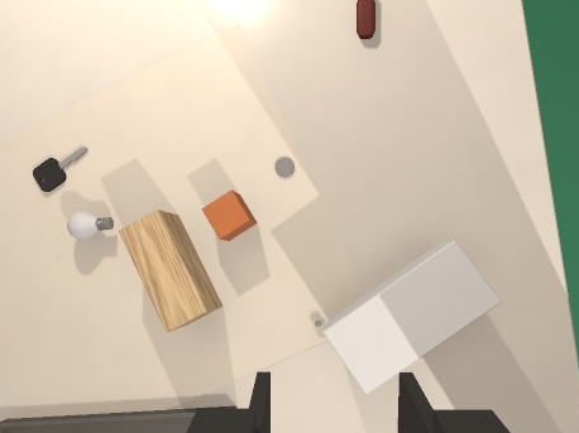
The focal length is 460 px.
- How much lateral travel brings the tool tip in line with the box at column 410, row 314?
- Right by 6.8cm.
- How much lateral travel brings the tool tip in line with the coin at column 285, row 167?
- Left by 2.7cm.
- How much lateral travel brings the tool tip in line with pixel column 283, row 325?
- Left by 2.8cm.
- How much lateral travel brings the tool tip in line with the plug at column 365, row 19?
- Right by 4.8cm.
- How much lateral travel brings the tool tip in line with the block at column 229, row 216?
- Left by 7.5cm.
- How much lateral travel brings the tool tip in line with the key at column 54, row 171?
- Left by 25.5cm.
